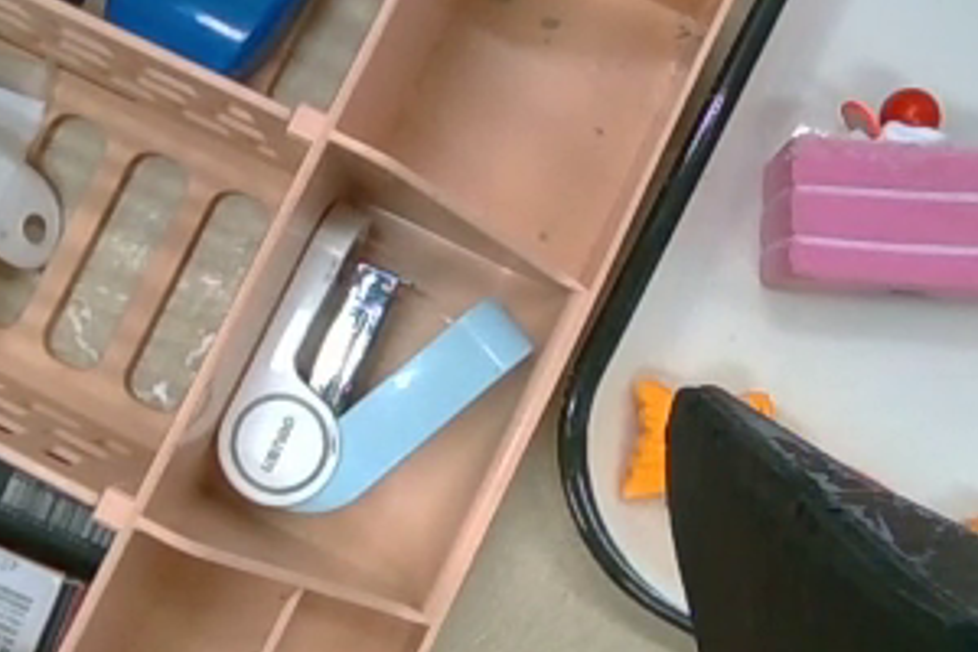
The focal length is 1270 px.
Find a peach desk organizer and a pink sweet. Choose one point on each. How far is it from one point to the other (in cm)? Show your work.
Peach desk organizer: pixel (493, 70), depth ≈ 32.9 cm
Pink sweet: pixel (862, 216), depth ≈ 29.0 cm
Gap across the image ≈ 8.9 cm
Depth gap = 32.9 − 29.0 = 3.9 cm
Total distance = √(gap across the image² + depth gap²) = √(8.9² + 3.9²) = 9.7 cm
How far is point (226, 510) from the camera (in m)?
0.276
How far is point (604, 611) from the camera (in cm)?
31.0
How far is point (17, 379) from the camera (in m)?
0.318
